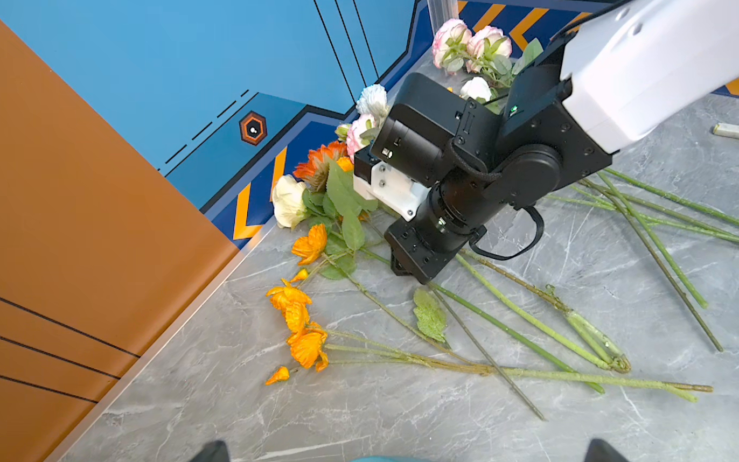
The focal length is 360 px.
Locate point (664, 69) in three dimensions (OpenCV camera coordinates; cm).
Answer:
(14.8, -7.5, 17.0)

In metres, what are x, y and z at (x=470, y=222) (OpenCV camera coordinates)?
(0.091, -0.006, 0.315)

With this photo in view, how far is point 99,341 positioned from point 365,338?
36.7 centimetres

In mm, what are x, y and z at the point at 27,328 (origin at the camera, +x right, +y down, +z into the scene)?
(-395, 109, 463)

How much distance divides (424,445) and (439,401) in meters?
0.042

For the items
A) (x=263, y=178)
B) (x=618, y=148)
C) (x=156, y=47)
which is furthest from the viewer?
(x=263, y=178)

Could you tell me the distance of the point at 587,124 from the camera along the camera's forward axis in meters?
0.202

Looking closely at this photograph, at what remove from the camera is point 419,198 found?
37.0 cm

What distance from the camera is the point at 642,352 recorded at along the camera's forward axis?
32.8 centimetres

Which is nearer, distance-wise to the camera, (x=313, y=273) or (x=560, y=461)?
(x=560, y=461)

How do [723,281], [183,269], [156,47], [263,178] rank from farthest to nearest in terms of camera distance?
1. [263,178]
2. [183,269]
3. [156,47]
4. [723,281]

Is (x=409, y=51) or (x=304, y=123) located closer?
(x=304, y=123)

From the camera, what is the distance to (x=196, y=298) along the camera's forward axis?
0.570 meters

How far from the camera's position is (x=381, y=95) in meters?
0.614

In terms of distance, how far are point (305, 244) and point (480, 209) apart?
0.882 feet

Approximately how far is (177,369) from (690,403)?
1.935ft

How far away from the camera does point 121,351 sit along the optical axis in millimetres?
550

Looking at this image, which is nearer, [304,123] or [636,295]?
[636,295]

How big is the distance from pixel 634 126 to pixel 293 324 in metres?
0.369

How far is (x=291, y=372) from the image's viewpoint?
0.446 meters

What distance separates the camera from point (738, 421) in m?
0.274

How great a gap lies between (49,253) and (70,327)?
0.098 meters

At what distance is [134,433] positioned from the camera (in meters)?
0.473
